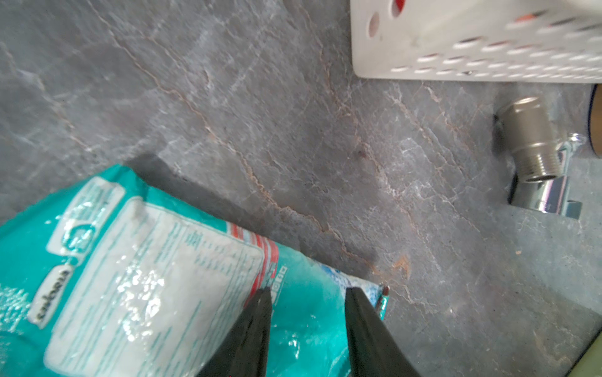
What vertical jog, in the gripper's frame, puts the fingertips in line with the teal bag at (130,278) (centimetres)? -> 2.8 cm up
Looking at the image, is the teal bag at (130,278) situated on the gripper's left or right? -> left
